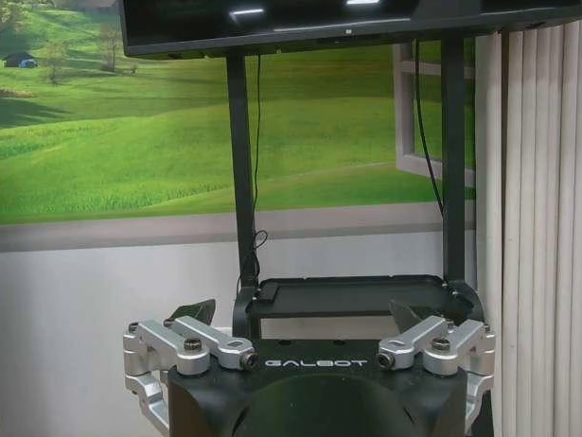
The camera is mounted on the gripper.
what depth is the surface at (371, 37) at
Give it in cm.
78.2
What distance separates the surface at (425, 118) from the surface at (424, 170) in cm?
14.3
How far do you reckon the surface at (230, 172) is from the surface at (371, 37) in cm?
50.6
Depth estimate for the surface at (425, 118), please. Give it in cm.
102.7
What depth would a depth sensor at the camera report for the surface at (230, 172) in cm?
105.8
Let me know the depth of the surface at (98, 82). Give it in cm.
104.1
